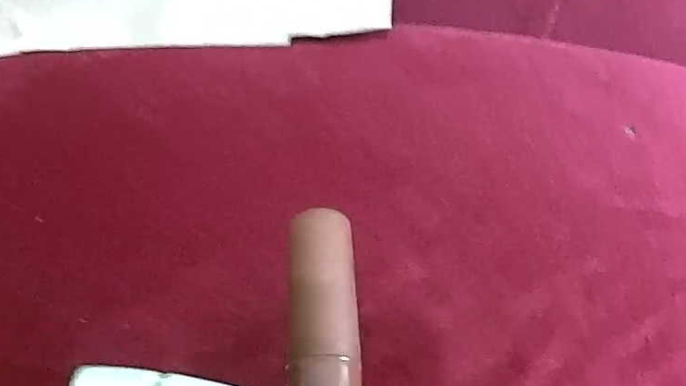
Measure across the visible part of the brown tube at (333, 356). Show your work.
True size ~ 1.6 cm
Edge pixels: (290, 358), (360, 356)
Size in the image = sqrt((360 - 290)**2 + (358 - 356)**2) = 70 px
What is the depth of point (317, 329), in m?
0.130
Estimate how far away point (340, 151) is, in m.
0.272
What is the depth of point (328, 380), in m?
0.122
